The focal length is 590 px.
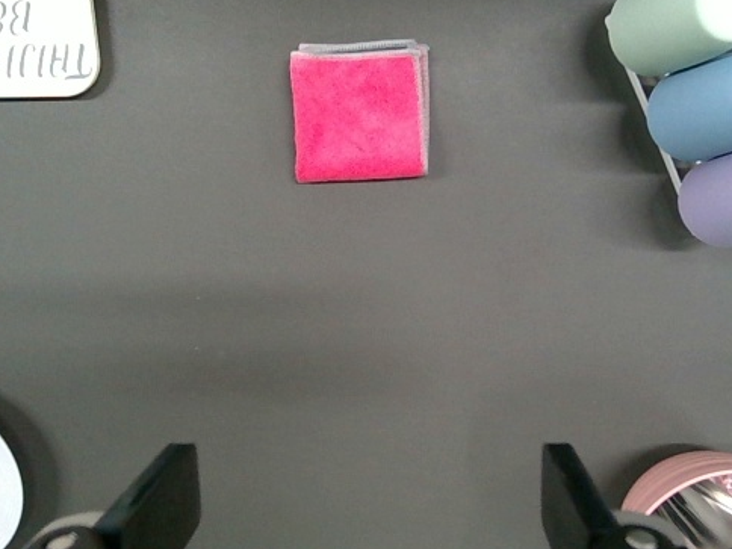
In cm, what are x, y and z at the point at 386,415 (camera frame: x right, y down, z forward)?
(2.1, 14.4, 60.2)

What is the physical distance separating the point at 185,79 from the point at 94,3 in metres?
0.102

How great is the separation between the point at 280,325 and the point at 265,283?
45 mm

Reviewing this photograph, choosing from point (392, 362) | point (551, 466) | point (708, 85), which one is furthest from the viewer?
point (392, 362)

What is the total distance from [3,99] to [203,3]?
0.209m

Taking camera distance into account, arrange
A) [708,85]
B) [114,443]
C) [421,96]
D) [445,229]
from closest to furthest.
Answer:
[708,85] → [421,96] → [445,229] → [114,443]

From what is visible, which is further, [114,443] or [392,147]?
[114,443]

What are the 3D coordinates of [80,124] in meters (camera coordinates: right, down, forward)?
(-0.265, -0.140, 0.553)

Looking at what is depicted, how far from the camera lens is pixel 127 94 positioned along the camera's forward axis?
0.544 m

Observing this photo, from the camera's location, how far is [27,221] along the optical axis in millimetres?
580

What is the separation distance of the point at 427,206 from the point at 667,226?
9.01 inches

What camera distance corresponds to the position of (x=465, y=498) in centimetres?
61.9

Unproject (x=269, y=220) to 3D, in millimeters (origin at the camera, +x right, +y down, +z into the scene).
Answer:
(-91, -52, 562)

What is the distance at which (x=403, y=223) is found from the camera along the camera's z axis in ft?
1.817

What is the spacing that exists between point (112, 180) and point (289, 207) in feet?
0.558

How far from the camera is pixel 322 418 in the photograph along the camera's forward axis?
608 mm

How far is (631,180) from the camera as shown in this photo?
1.736ft

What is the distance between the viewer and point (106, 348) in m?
0.606

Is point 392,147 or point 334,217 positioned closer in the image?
point 392,147

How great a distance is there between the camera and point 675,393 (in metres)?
0.575

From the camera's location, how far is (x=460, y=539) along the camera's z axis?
63.0cm

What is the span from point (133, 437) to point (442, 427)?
1.058 feet
